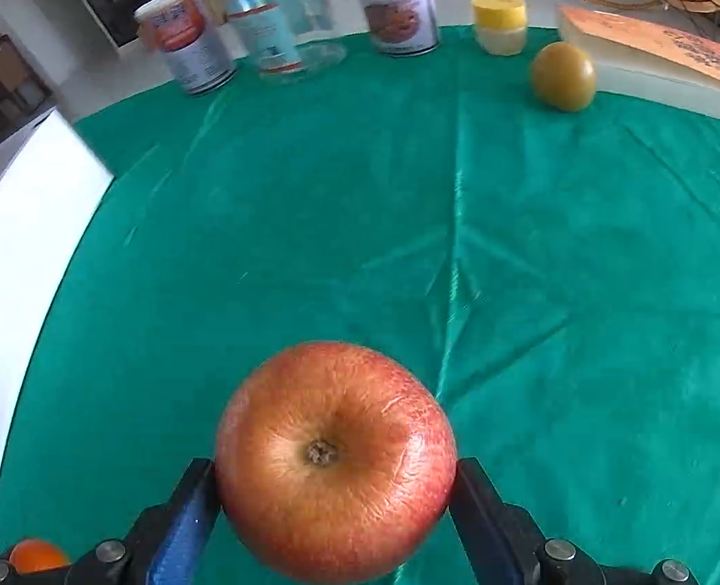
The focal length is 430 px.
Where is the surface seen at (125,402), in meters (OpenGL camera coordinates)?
(-0.135, -0.060, -0.211)

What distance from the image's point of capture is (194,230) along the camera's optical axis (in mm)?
272

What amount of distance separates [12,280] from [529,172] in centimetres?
36.6

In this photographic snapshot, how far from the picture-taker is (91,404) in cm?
21.7

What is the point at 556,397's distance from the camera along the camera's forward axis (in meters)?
0.162

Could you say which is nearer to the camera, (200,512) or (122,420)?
(200,512)

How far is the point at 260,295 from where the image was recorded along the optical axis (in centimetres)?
22.6

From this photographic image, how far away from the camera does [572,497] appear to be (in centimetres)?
13.8

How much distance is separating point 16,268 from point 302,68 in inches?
11.50

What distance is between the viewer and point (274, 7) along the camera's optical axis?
29.1cm

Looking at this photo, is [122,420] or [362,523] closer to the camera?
[362,523]

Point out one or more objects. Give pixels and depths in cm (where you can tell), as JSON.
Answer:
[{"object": "book", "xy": [671, 63]}, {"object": "green-yellow fruit", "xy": [562, 76], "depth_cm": 23.3}, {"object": "red apple", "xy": [335, 463], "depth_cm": 8.8}]

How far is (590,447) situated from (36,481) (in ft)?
1.037

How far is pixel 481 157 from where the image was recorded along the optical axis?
247mm

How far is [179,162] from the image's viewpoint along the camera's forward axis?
33.0 centimetres

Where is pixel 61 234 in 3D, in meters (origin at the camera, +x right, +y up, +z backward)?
(-0.250, 0.059, -0.295)

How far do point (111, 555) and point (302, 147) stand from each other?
0.913 feet
